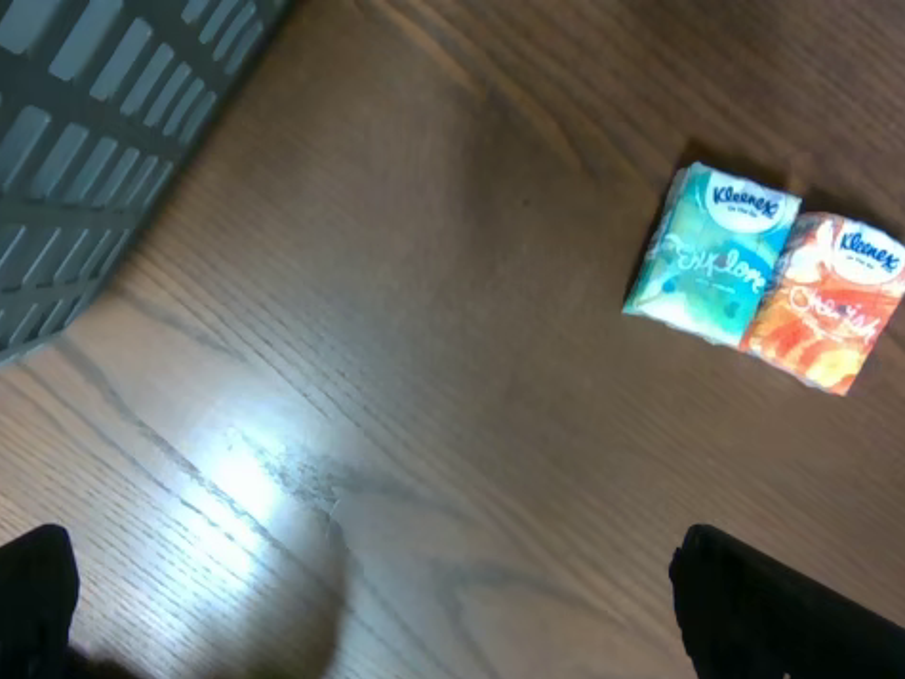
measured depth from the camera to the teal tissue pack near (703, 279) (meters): 0.284
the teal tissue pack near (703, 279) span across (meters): 0.055
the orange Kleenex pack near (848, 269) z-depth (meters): 0.279
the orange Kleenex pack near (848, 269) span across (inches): 2.1
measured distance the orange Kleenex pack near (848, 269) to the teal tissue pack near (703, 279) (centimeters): 6.5
